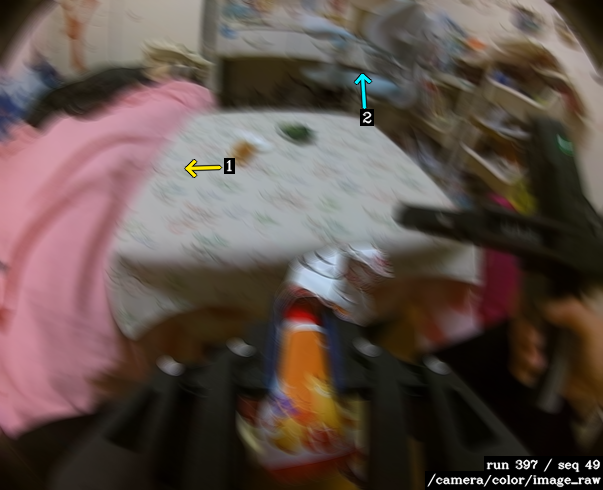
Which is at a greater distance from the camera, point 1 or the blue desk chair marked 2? The blue desk chair marked 2.
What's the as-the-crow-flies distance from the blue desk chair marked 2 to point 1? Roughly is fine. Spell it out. Thirty inches.
